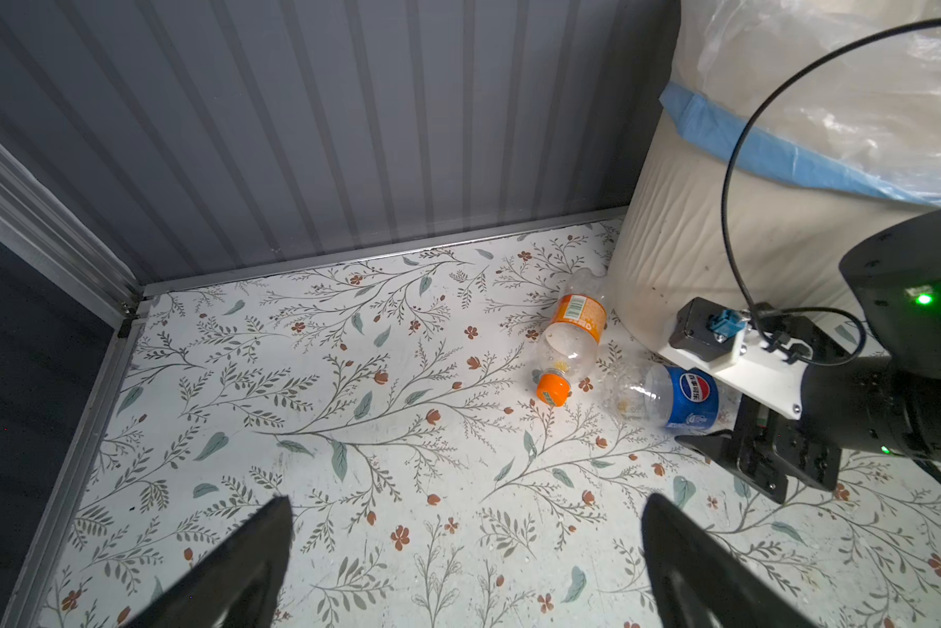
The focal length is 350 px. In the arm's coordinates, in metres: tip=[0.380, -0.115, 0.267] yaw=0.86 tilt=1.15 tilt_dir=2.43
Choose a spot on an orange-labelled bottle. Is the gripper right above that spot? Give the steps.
Orange-labelled bottle: at (571, 331)
Where the gripper would land: (466, 587)
Offset right in the picture ≈ 0.112 m
Offset up in the picture ≈ 0.195 m
Picture right, in the arm's axes = (cos(yaw), sin(yaw)) = (cos(0.86), sin(0.86)) = (0.652, 0.758)
Picture up, in the arm's axes = (-sin(yaw), cos(yaw)) = (-0.758, 0.652)
Move = offset right × picture right + offset up × picture up = 0.112 × (0.652, 0.758) + 0.195 × (-0.758, 0.652) = (-0.075, 0.212) m
New position = tip + move = (0.380, -0.115) + (-0.075, 0.212) = (0.305, 0.097) m
Distance to move = √((-0.075)² + 0.212²) = 0.225 m
Lined up (within 0.02 m)? 0.225 ≥ 0.02, so no
